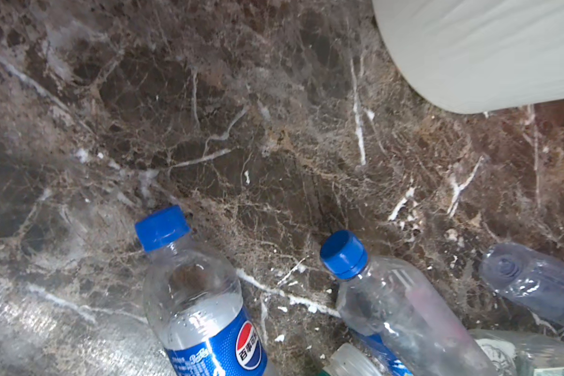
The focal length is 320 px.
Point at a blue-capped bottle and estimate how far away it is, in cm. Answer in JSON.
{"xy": [197, 316], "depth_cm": 18.1}
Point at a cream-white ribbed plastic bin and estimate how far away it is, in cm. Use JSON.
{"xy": [510, 24], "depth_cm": 19.4}
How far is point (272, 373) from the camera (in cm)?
21.1
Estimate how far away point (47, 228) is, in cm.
20.5
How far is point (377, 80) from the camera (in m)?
0.279
